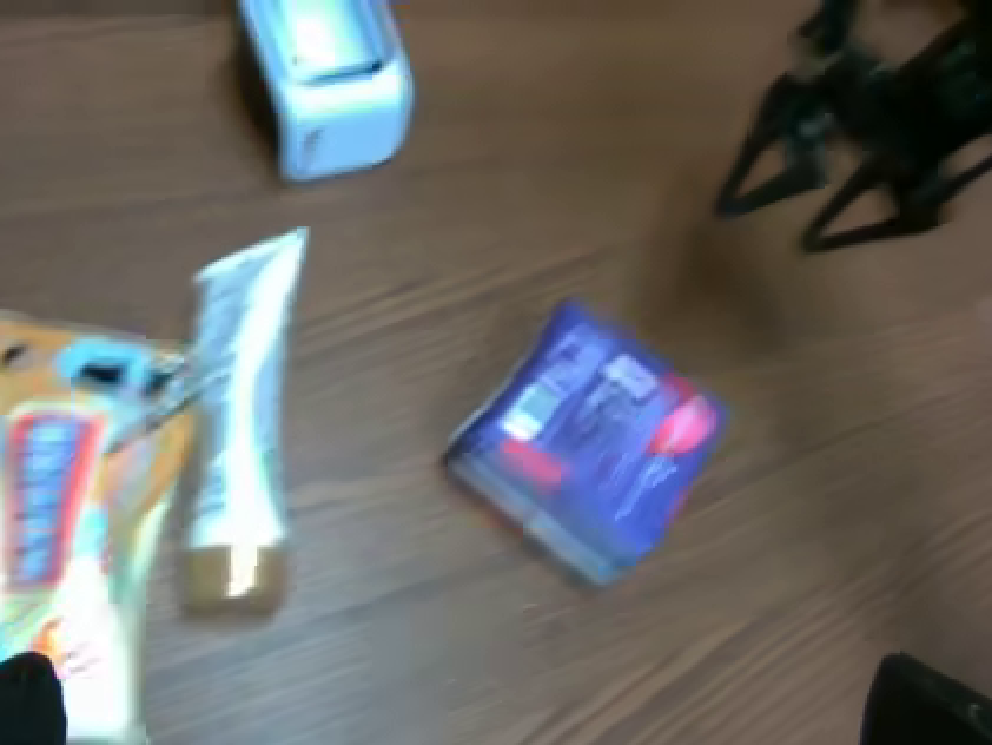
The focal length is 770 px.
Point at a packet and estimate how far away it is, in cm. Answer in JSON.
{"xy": [580, 451], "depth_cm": 43.4}
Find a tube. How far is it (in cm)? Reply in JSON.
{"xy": [246, 284], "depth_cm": 42.8}
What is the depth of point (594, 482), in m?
0.429
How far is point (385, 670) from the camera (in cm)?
40.7
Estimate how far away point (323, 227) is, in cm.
51.5
